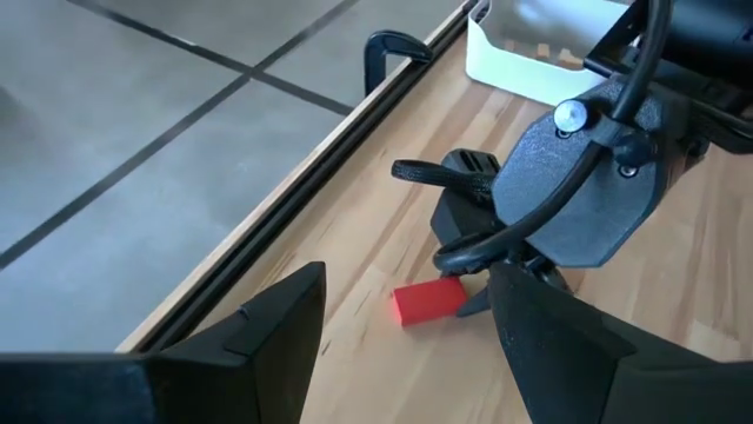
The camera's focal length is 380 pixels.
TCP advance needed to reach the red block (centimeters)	19
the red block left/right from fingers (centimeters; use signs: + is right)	+3
